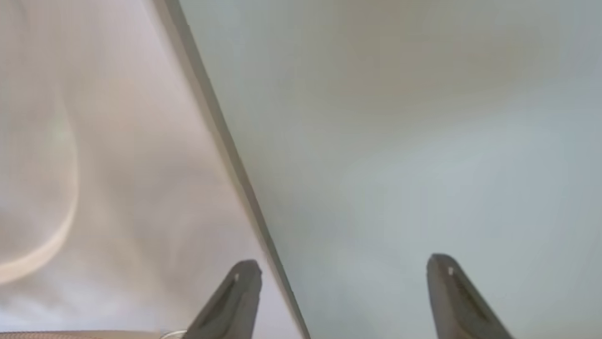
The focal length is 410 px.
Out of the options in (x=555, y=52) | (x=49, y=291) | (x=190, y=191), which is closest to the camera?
(x=555, y=52)

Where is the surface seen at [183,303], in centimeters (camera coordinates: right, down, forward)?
(-10.6, 12.0, 36.6)

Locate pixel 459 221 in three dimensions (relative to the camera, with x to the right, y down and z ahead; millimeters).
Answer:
(108, 36, 268)

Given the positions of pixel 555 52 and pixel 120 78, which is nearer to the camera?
pixel 555 52

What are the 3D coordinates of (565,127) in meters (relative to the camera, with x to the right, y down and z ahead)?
(0.147, -0.024, 0.216)

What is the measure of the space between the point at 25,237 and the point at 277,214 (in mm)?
228

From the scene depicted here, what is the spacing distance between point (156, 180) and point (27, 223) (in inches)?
5.90

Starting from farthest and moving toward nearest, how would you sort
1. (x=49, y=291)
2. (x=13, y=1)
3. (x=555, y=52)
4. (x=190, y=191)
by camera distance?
(x=49, y=291) → (x=190, y=191) → (x=13, y=1) → (x=555, y=52)

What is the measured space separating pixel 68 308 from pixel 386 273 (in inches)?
12.04

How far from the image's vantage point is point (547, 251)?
0.278m

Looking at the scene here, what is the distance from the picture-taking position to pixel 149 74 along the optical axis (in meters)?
0.227

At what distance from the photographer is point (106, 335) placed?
424 millimetres

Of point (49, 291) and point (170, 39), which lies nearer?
point (170, 39)

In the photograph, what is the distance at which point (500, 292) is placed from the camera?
31.3cm

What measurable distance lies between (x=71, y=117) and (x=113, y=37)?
6.4cm

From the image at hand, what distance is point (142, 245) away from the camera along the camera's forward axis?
12.57 inches

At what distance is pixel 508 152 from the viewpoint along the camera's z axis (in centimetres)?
23.1

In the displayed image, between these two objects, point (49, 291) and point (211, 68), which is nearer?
point (211, 68)

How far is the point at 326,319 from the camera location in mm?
360

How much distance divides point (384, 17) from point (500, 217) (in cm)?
15.6

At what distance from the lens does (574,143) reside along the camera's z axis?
222mm

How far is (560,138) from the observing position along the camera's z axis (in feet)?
0.726

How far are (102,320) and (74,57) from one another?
0.281 m
